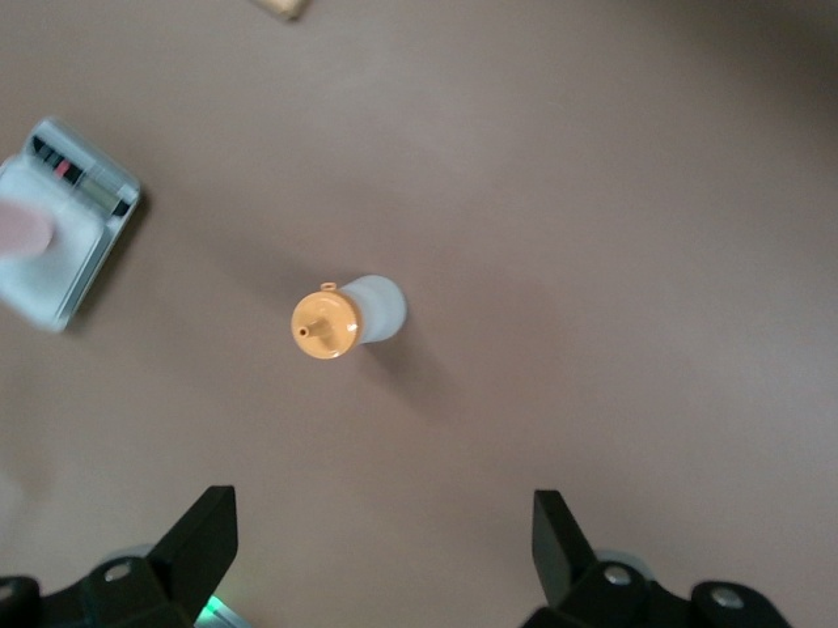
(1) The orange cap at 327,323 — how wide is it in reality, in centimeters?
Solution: 5.3 cm
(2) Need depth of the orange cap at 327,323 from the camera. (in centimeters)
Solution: 38.6 cm
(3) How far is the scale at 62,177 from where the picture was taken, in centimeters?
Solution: 56.7 cm
